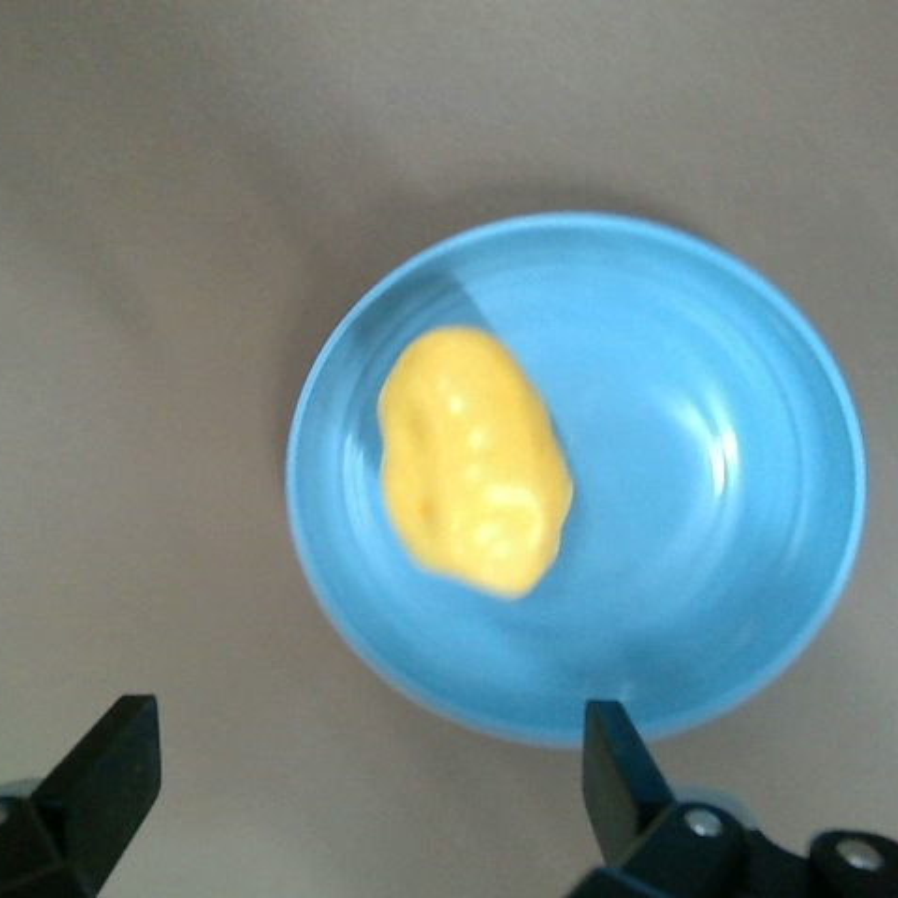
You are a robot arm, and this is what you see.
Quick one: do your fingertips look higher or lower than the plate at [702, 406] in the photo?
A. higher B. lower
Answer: B
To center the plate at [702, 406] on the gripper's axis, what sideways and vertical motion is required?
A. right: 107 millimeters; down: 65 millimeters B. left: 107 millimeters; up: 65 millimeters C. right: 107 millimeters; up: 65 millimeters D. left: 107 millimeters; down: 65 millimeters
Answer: C
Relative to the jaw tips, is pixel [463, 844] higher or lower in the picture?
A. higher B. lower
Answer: B
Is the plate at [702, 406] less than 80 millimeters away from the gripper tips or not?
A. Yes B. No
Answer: B
